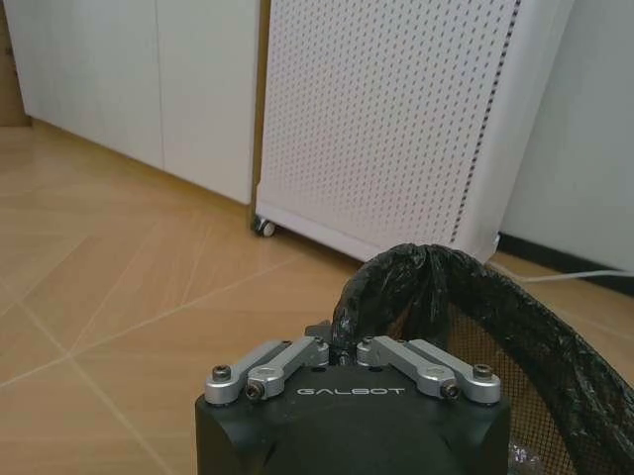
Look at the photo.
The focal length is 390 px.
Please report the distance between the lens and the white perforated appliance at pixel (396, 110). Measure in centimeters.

Around 71.7 cm

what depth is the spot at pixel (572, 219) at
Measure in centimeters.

Around 100.7 cm

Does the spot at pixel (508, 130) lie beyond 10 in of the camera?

Yes

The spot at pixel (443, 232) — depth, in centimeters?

Around 72.7 cm

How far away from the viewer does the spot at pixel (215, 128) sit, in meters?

Around 1.032 m

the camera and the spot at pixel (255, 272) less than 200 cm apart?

Yes

